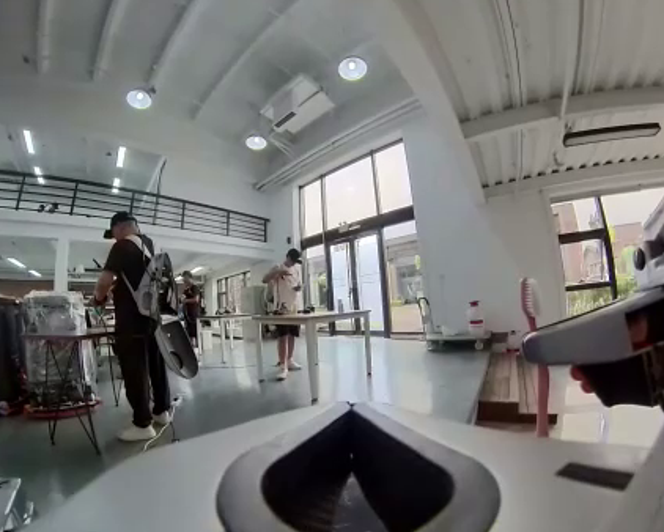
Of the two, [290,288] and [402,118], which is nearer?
[290,288]

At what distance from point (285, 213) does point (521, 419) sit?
5995 millimetres

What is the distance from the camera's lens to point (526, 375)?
2.027 metres

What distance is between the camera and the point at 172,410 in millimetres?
1550

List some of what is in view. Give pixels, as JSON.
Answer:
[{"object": "toothbrush", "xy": [543, 403]}]

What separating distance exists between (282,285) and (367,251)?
8.424 ft

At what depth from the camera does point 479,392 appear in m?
1.687

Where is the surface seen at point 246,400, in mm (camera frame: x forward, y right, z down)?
(1911, -800, 1228)

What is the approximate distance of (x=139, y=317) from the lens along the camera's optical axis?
1.293 m

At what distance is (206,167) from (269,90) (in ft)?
7.533

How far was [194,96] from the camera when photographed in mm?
3973

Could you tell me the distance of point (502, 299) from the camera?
317.8 centimetres

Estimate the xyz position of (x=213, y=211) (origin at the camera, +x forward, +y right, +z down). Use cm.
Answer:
(518.2, -275.0, -129.6)

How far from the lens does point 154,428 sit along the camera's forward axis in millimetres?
1249

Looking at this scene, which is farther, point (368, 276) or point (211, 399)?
point (368, 276)

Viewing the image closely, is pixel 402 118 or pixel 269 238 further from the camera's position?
pixel 269 238

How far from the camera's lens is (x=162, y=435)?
1188mm

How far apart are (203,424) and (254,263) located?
16.162 ft
